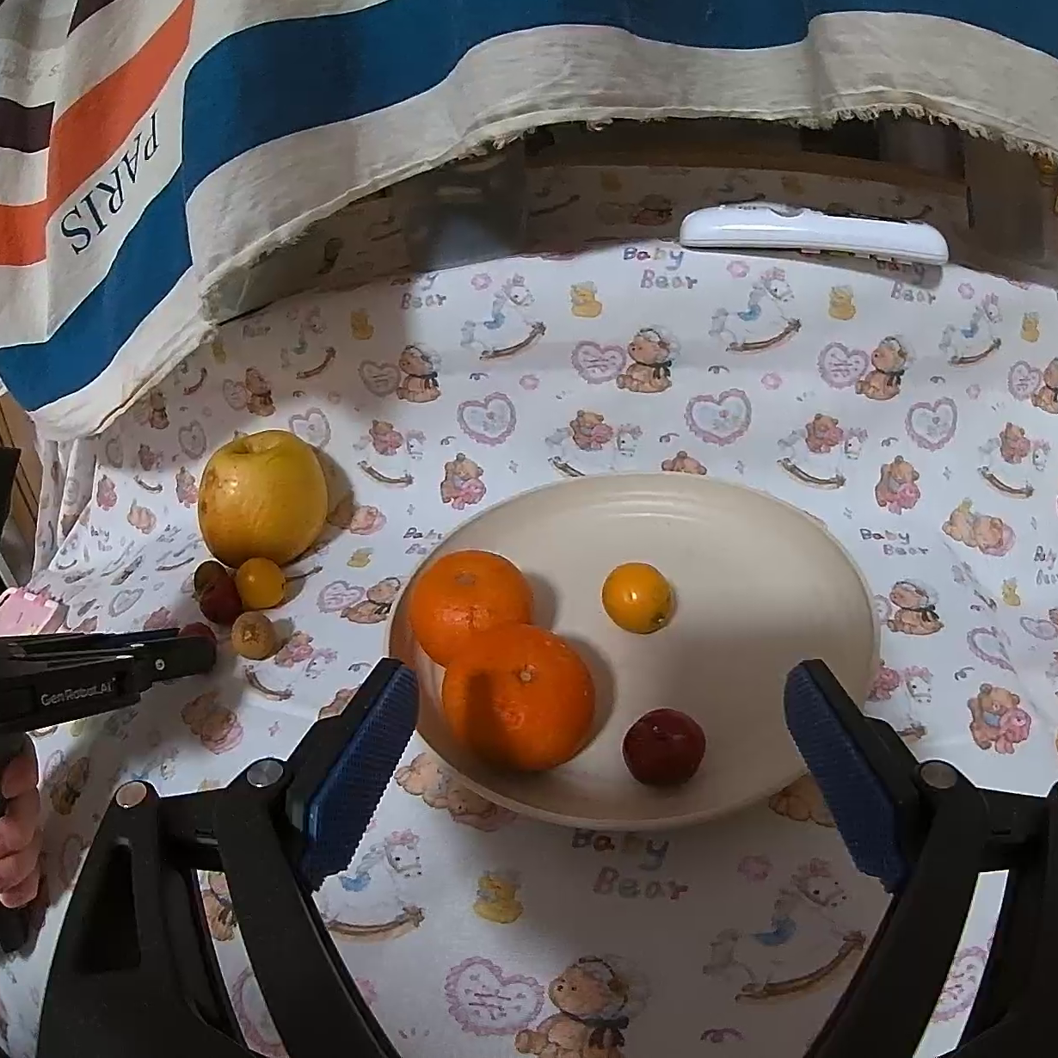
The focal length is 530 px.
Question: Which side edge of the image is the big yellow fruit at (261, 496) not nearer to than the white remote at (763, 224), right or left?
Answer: Right

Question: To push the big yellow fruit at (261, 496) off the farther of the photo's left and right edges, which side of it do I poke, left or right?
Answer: Left

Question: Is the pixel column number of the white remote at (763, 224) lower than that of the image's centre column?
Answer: No

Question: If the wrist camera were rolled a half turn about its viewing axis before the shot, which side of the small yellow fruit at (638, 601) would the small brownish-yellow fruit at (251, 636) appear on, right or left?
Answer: Right

